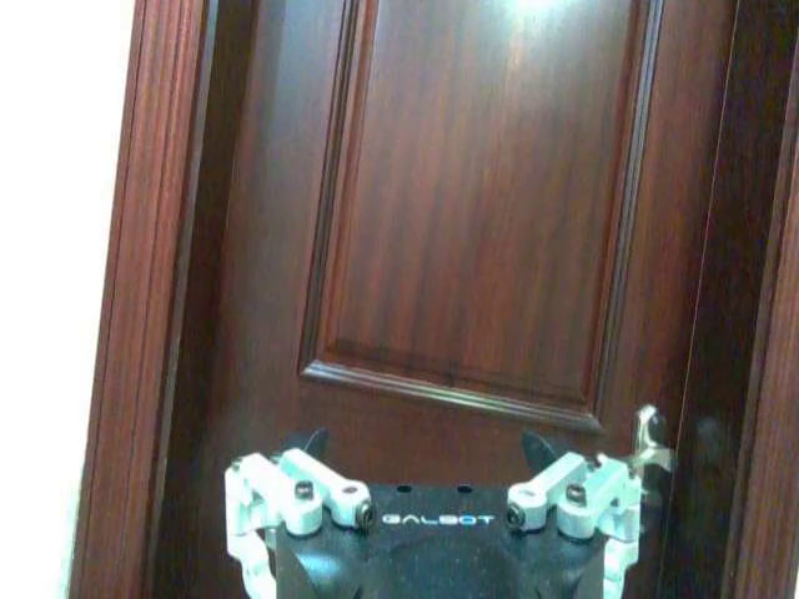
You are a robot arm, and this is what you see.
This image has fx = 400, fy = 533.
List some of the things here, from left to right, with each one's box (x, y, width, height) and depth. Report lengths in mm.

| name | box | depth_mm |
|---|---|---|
| brown wooden door | [156, 0, 579, 597] | 566 |
| silver door handle | [627, 404, 50, 74] | 564 |

